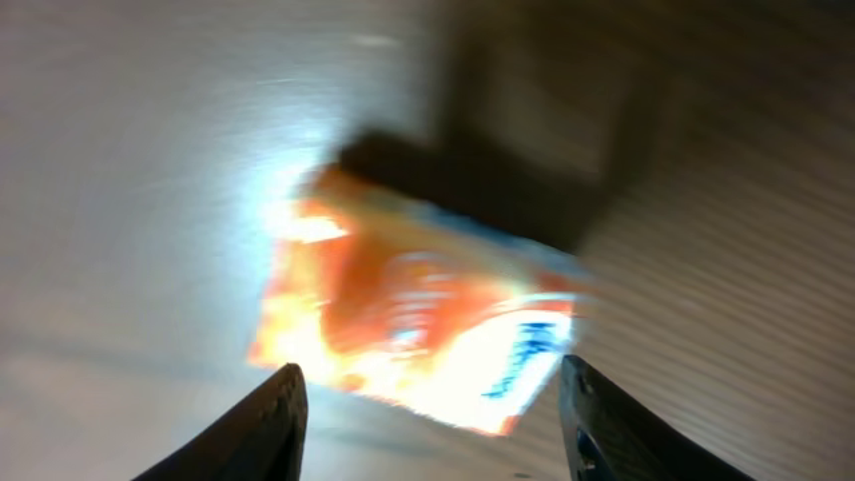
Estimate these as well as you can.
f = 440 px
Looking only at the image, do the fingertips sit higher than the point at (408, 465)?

yes

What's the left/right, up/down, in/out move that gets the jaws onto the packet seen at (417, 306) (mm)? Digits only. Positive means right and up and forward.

[-1, +15, +14]

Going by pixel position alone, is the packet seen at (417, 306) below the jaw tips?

no

